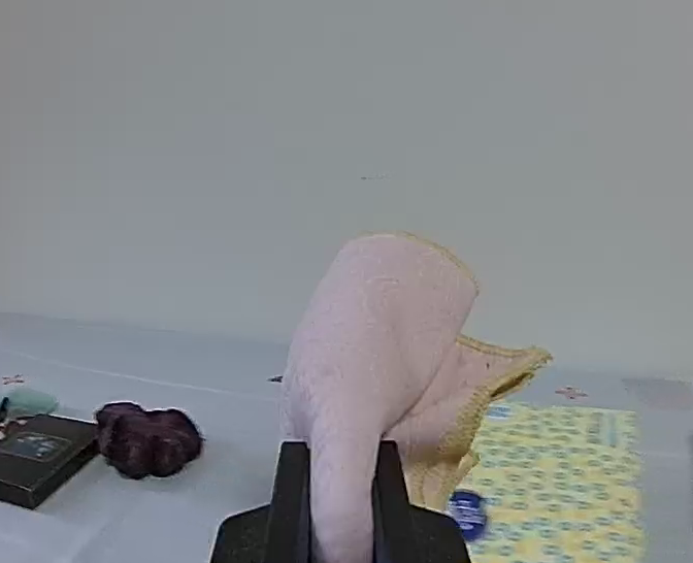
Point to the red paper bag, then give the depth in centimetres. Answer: no red paper bag in view
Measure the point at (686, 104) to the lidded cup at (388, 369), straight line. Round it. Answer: no lidded cup visible
Tell me if the point at (192, 495) is nearer to the camera than 20 centimeters. Reply YES or NO. Answer: NO
Give the depth of the point at (161, 96) relative to the camera. Round it. Answer: around 47 centimeters
